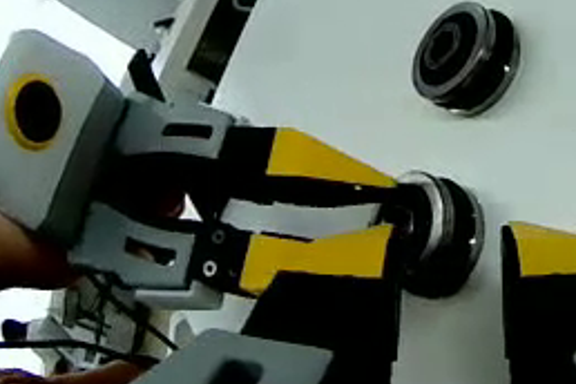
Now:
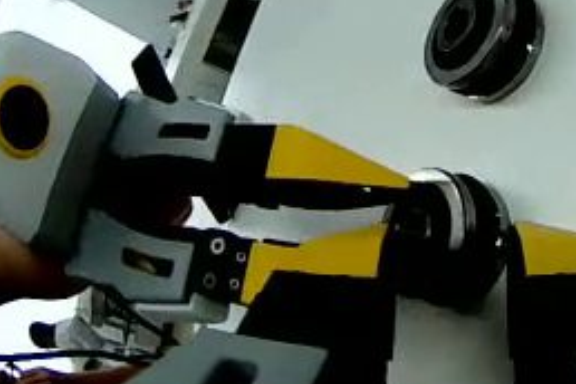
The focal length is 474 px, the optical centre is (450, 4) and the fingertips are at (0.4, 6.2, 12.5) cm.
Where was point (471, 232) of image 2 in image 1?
[449, 230]
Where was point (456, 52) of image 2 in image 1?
[441, 70]
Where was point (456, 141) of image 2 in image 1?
[438, 149]
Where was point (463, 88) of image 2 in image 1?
[446, 102]
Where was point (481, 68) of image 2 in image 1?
[463, 84]
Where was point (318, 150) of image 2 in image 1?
[314, 152]
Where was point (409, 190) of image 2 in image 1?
[395, 190]
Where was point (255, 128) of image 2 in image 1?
[256, 130]
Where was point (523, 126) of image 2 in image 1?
[499, 136]
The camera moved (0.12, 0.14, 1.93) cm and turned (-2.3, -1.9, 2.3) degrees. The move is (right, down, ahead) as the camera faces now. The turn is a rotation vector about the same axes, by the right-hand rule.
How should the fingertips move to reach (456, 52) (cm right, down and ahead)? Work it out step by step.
Same point in image 1: (441, 70)
Lens distortion: small
Without the rotation = (441, 70) rotated by (2.3, 1.9, -2.3) degrees = (459, 51)
Disparity in x = 459 - 456 = 3 px, too small to triangulate
Depth by eye: about 15.3 cm
Right of the camera = (x - centre x) * depth / focal length = (456 - 450) * 15.3 / 474 = 0.2 cm
Down from the camera = (y - centre y) * depth / focal length = (52 - 4) * 15.3 / 474 = 1.5 cm
Offset = (right, down, depth) - fingertips = (0.2, 1.5, 15.3) - (0.4, 6.2, 12.5) = (-0.2, -4.7, 2.8) cm
Between the fingers? no
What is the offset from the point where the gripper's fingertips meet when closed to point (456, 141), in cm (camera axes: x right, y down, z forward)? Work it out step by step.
Same point in image 1: (438, 149)
Lens distortion: too large to triangulate
Depth by eye: about 16.3 cm
Right of the camera: about 0.2 cm
Down from the camera: about 4.9 cm
Offset = (right, down, depth) - fingertips = (0.2, 4.9, 16.3) - (0.4, 6.2, 12.5) = (-0.2, -1.3, 3.8) cm
Between the fingers? no
